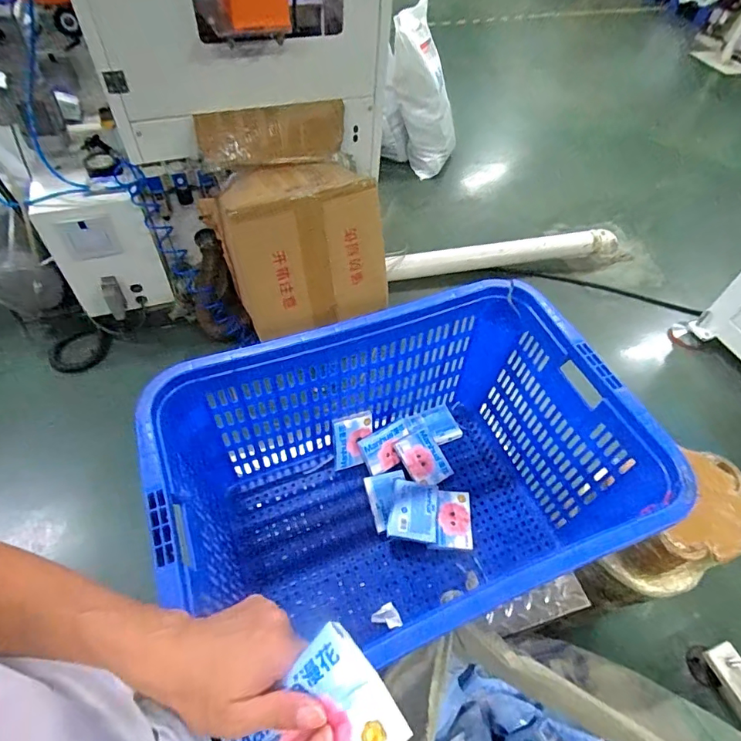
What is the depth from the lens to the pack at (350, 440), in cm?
100.3
